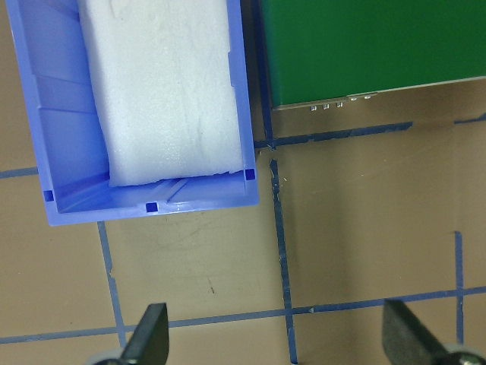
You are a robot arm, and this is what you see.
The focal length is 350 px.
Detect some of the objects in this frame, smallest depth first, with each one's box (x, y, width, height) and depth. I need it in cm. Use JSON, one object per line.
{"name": "blue plastic bin", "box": [6, 0, 252, 225], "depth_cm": 35.7}
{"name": "green box", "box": [260, 0, 226, 109], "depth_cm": 36.6}
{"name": "white foam sheet", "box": [78, 0, 165, 186], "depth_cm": 40.0}

